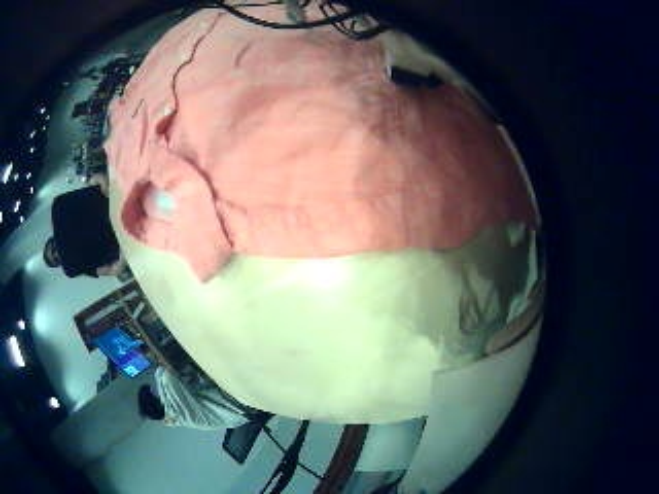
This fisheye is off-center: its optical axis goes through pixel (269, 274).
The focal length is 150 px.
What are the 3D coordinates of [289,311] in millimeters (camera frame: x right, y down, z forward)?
(15, 29, 114)

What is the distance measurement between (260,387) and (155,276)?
0.895ft

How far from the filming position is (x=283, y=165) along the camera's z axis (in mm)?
65

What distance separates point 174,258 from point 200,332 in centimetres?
13.3

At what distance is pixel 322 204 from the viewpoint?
64mm

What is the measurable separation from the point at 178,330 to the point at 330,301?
1.176 feet

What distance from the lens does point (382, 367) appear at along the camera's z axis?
9.2 centimetres

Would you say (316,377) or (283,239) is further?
(316,377)

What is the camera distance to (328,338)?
0.349 ft

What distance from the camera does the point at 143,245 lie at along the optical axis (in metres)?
0.22

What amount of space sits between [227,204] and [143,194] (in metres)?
0.15

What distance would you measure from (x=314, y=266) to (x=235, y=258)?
2.37 inches

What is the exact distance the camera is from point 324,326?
0.10 m

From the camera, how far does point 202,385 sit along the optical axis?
0.94 meters

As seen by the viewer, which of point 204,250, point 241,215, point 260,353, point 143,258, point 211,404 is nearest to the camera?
point 241,215

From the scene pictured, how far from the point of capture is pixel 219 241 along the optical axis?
0.336ft

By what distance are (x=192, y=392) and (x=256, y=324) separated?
1.15 meters

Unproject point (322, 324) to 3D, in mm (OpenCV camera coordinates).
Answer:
(38, 36, 104)

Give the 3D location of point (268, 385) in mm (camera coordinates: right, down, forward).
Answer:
(-1, 172, 204)

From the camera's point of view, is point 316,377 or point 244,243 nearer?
point 244,243

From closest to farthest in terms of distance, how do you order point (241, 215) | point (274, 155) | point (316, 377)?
1. point (274, 155)
2. point (241, 215)
3. point (316, 377)

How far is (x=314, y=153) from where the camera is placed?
5.4cm

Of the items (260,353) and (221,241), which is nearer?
(221,241)
